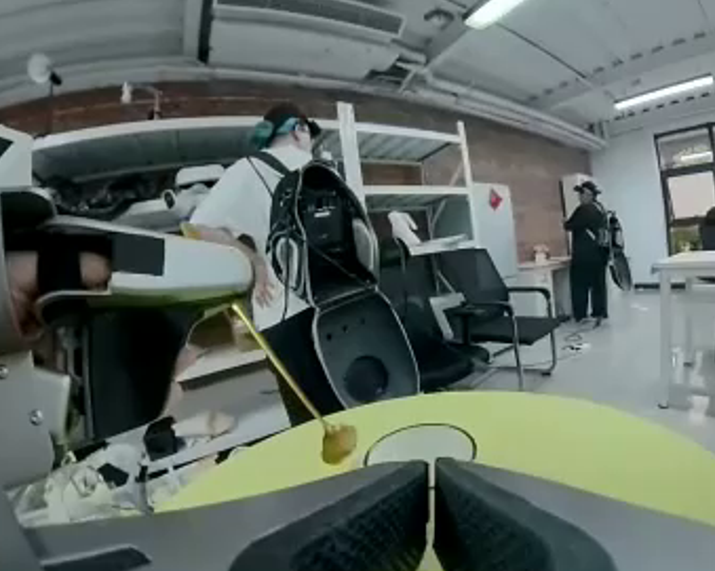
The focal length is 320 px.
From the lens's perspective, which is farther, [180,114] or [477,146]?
[477,146]

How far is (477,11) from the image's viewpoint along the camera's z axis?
1.685 metres

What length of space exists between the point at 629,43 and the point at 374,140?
3.043 metres

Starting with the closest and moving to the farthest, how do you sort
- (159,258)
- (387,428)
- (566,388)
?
(159,258) → (387,428) → (566,388)

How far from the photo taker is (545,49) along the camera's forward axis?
258.2 cm

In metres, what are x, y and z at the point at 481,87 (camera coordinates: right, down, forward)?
(1.455, -2.543, 3.481)

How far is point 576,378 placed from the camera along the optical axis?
1894 mm

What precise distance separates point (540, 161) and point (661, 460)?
492.8 centimetres

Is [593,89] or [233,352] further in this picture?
[593,89]

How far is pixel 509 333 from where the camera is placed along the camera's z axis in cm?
178.3

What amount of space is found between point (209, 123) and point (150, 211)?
586 mm

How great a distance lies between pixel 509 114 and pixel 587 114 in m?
1.932

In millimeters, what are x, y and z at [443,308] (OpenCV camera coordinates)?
(688, 186, 2488)

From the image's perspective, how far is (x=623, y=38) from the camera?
2.113 metres

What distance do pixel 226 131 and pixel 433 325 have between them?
174.0 centimetres

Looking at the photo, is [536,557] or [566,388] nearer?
[536,557]

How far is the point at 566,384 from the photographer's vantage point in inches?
72.63

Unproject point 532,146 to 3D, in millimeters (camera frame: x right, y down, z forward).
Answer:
(2443, -2077, 3976)

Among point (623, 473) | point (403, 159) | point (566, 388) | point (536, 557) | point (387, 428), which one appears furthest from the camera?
point (403, 159)

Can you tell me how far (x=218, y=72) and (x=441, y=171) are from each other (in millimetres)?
2231

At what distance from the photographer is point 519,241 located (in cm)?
377.4

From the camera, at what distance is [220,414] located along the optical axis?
1.921 meters

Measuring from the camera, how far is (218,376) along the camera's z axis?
2438 mm
